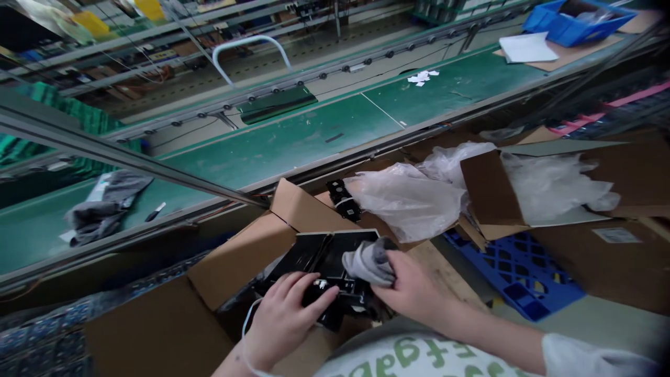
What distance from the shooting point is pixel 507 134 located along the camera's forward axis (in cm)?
109.3

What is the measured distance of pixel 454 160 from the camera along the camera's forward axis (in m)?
0.876

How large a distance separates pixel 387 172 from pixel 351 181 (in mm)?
214

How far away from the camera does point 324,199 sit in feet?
2.541

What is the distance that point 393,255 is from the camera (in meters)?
0.230

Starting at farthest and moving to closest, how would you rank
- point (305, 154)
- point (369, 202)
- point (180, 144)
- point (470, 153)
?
point (180, 144)
point (470, 153)
point (305, 154)
point (369, 202)

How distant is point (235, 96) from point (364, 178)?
3.441ft

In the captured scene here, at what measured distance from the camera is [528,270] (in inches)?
40.86

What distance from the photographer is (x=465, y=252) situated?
1.052 m

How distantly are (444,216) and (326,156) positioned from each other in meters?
0.565

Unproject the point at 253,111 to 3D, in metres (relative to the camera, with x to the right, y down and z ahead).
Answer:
(-0.646, -0.748, 1.215)

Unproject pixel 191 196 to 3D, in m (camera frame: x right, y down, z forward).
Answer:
(-0.603, 0.044, 0.667)

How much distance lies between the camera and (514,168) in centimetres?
66.0

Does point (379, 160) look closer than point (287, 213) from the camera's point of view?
No

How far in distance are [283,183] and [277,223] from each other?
25.3cm

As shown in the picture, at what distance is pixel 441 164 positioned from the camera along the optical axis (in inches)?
36.80

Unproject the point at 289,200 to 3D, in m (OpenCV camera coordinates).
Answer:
(-0.220, 0.070, 0.699)

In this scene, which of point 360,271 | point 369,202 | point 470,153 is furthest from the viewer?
point 470,153

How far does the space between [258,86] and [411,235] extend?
53.89 inches

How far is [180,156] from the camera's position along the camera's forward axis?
79.6 cm

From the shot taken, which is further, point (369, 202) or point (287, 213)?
point (287, 213)

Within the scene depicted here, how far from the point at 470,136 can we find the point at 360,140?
3.367 feet
